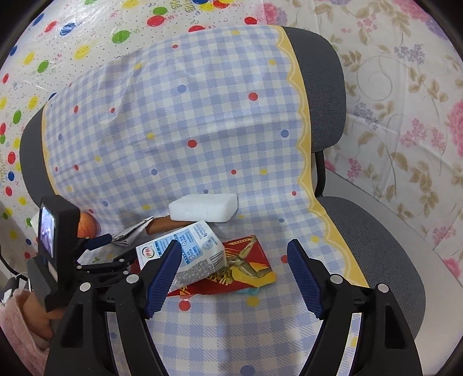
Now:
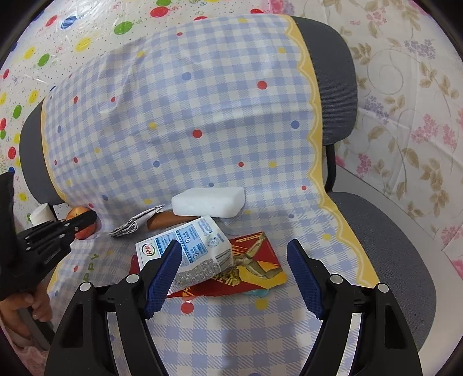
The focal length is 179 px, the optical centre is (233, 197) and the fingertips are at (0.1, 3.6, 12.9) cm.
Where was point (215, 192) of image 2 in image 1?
[210, 198]
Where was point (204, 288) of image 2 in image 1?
[199, 287]
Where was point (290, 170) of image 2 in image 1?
[281, 177]
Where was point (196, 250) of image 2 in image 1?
[192, 252]
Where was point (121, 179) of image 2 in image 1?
[121, 186]
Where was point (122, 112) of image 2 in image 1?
[121, 123]
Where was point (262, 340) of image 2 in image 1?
[254, 335]
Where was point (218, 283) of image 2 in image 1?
[212, 282]
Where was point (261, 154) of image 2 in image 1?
[252, 162]
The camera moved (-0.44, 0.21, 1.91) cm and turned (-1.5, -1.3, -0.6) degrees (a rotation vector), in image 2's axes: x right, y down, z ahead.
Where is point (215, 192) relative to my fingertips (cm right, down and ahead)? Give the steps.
Same point in image 1: (210, 198)
Lens distortion: small
Corrected for the turn = (210, 198) rotated by (1.5, 1.3, 0.6) degrees = (214, 193)
Disparity in x = 214 - 215 = -1 px, too small to triangulate
Depth by eye ≈ 27.8 cm
Right of the camera = (x - centre x) · depth / focal length = (215 - 233) · 27.8 / 179 = -2.8 cm
Down from the camera = (y - centre y) · depth / focal length = (192 - 197) · 27.8 / 179 = -0.8 cm
Offset = (right, down, depth) - fingertips = (-2.8, -0.8, 27.8) - (0.1, 3.6, 12.9) = (-2.9, -4.4, 14.9) cm
Would the fingertips close on that exact spot? no
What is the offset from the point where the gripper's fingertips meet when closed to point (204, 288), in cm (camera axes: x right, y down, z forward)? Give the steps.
Same point in image 1: (199, 287)
Lens distortion: too large to triangulate
Depth by eye ≈ 18.1 cm
Right of the camera ≈ -3.3 cm
Down from the camera ≈ 10.3 cm
Offset = (right, down, depth) - fingertips = (-3.3, 10.3, 18.1) - (0.1, 3.6, 12.9) = (-3.4, 6.7, 5.2) cm
Would the fingertips close on that exact spot? no
